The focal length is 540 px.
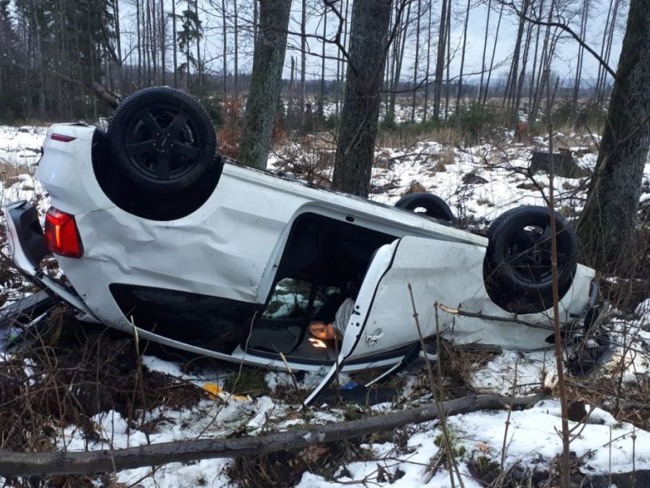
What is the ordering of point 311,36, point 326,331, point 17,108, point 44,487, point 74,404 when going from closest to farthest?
point 44,487 < point 74,404 < point 326,331 < point 311,36 < point 17,108

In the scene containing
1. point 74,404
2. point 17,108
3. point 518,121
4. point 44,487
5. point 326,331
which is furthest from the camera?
point 17,108

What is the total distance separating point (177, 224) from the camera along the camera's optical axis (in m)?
2.92

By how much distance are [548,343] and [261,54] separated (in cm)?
578

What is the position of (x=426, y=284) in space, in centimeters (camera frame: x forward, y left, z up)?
(329, -62, -24)

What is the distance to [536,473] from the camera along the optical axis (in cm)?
245

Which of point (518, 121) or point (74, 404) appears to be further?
point (518, 121)

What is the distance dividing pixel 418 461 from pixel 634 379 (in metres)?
1.84

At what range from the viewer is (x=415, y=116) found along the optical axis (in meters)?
30.1

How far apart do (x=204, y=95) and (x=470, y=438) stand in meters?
17.6

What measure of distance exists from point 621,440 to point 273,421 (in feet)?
5.61

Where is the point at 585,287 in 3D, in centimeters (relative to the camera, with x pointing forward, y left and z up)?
(386, -183, -31)

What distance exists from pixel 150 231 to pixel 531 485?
220cm

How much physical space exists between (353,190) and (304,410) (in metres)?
3.61

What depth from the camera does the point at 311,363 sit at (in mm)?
3360

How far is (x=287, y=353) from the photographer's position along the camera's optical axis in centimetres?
352

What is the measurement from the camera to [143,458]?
2.18m

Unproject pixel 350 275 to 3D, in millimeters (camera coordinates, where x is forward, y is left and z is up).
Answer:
(3967, -188, -232)

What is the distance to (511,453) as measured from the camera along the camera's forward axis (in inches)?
101

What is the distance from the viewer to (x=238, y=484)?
2.54 meters

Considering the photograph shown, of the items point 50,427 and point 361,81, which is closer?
point 50,427

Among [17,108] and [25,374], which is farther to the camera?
[17,108]

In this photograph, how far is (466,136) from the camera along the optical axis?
15.1 metres
